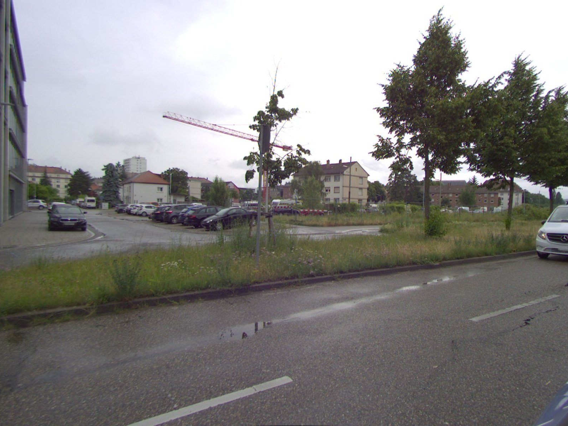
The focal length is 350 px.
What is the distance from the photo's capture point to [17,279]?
6.30 m

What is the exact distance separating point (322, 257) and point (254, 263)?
72.2 inches

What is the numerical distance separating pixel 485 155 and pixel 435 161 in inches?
271

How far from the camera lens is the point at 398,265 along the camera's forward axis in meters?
8.83

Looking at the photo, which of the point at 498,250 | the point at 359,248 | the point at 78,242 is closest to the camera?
the point at 359,248

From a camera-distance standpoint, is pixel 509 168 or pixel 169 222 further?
pixel 169 222

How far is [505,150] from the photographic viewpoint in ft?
71.6

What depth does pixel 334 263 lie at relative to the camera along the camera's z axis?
7931 millimetres

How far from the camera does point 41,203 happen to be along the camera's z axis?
66.1 m

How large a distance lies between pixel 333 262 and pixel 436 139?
8.65 metres

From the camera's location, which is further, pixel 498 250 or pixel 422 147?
pixel 422 147

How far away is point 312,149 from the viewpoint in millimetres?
10579

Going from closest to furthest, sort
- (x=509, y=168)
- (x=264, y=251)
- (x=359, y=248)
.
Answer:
(x=264, y=251), (x=359, y=248), (x=509, y=168)

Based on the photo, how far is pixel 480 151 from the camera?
23.4m

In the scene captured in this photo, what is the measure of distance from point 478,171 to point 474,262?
1684 cm

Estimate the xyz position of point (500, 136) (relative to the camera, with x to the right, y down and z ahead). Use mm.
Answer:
(13435, -4547, 21393)

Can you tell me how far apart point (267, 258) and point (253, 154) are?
4121mm

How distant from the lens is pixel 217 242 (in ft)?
32.5

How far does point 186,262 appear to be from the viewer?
24.5 feet

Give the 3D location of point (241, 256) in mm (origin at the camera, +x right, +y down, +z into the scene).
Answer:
(-999, 976, 8320)

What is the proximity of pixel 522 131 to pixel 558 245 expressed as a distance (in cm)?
1447

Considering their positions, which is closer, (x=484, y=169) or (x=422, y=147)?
(x=422, y=147)

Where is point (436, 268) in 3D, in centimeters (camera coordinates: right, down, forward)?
(403, 141, 920)
